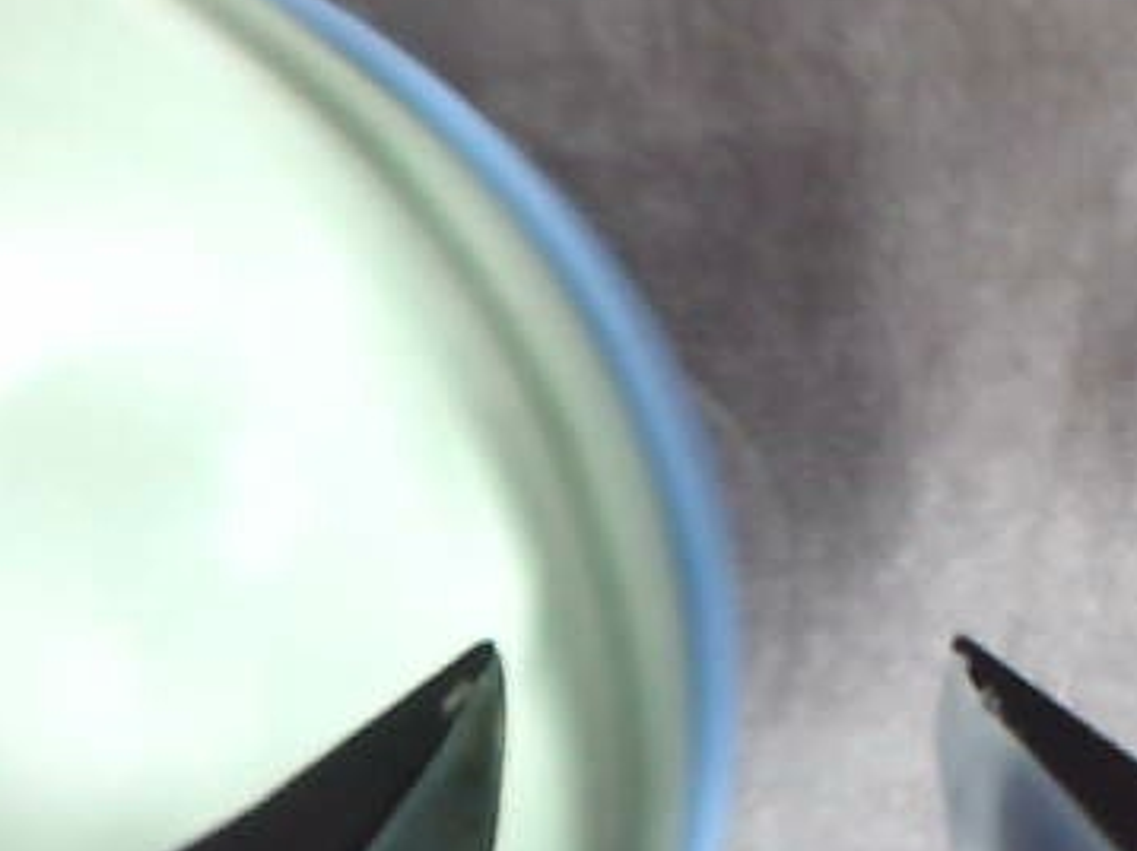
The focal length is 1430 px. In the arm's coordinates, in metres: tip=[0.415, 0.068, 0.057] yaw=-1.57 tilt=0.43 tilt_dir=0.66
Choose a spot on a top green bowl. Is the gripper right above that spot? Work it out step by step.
Top green bowl: pixel (68, 439)
Going straight down, the gripper lands at: (737, 668)
Gap right in the image ≈ -0.085 m
Gap up in the image ≈ 0.018 m
Image right, in the arm's axes = (cos(yaw), sin(yaw)) = (cos(-1.57), sin(-1.57)) = (0.001, -1.000)
Image up, in the arm's axes = (-sin(yaw), cos(yaw)) = (1.000, 0.001)
Move = gap right × image right + gap up × image up = -0.085 × (0.001, -1.000) + 0.018 × (1.000, 0.001) = (0.018, 0.085) m
Target = tip + move = (0.415, 0.068) + (0.018, 0.085) = (0.433, 0.153) m
Distance to move = √(0.018² + 0.085²) = 0.087 m
Lined up (within 0.02 m)? 0.087 ≥ 0.02, so no
